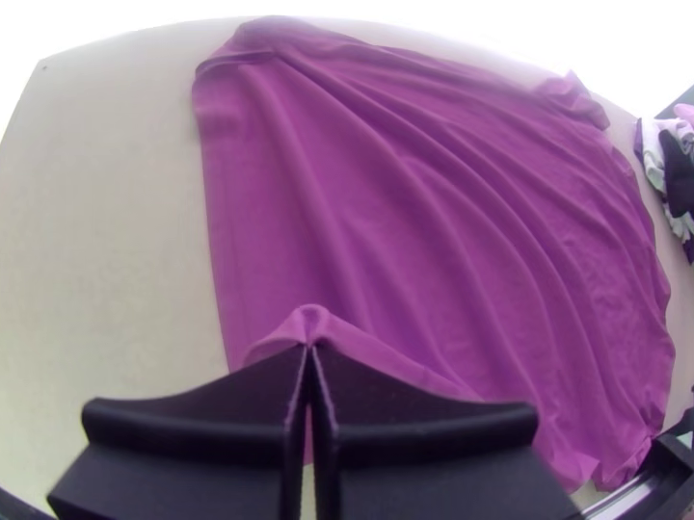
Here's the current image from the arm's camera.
Tell me how far into the scene point <86, 389> sits, measured from the camera. Measure in millimeters.

Estimated at 163 mm.

how about point <559, 381>, is it farther than 500 mm from the camera
Yes or no?

No

Along the viewing direction, how far away is point <132, 48> in millimeters?

Looks like 249 mm.

Can you tell how far point <402, 300> is from the camera in millimeters?

About 220 mm from the camera.

Say the depth of point <292, 262>. Measure in millimeters.

It's roughly 222 mm from the lens.

